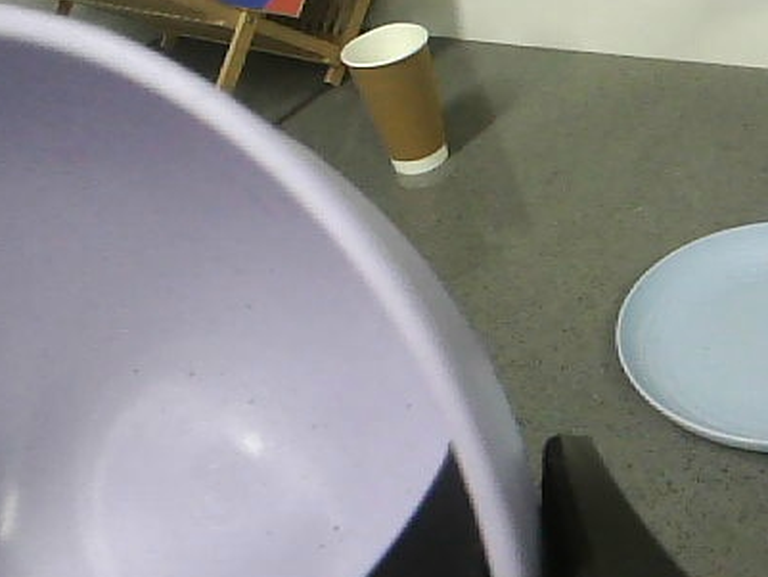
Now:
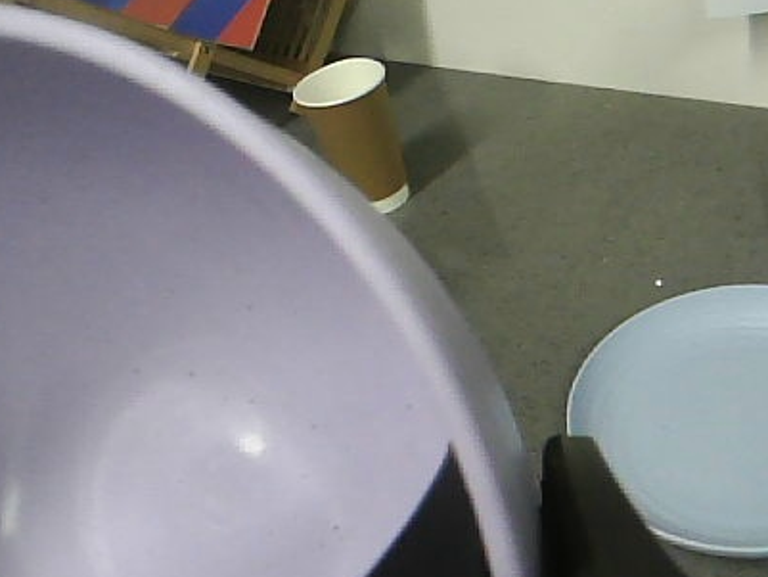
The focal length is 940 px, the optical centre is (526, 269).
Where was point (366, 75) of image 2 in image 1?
[411, 38]
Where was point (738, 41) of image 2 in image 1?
[766, 7]
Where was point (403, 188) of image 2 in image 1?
[442, 148]
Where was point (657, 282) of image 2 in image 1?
[691, 226]
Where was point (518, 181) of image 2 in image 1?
[552, 140]
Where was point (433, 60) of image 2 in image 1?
[462, 33]
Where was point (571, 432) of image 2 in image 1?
[621, 352]
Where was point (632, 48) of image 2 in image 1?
[658, 16]
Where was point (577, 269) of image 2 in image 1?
[614, 216]
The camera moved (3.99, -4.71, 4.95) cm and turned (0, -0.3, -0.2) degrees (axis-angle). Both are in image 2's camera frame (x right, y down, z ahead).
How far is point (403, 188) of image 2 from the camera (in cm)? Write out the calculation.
Same point in image 1: (442, 148)
Lens distortion: small
With the camera's turn undone = (442, 148) rotated by (0, 0.3, 0.2) degrees = (447, 148)
Parallax in x = 447 − 403 = 44 px
Pixels from centre = 447 − 526 = -79 px
Depth = (focal length × move right − pixels from centre × move ahead) / parallax = (940 × 3.99 − (-79) × 4.95) / 44 = (3750.6 − (-391.05)) / 44 = 4141.65 / 44 = 94.1 cm
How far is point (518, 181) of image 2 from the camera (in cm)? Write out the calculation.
Same point in image 1: (552, 140)
Lens distortion: small
With the camera's turn undone = (552, 140) rotated by (0, 0.3, 0.2) degrees = (557, 140)
Parallax in y = 140 − 181 = -41 px
Pixels from centre = 140 − 269 = -129 px
Depth = (focal length × move down − pixels from centre × move ahead) / parallax = (940 × (-4.71) − (-129) × 4.95) / (-41) = (-4427.4 − (-638.55)) / (-41) = -3788.85 / (-41) = 92.4 cm
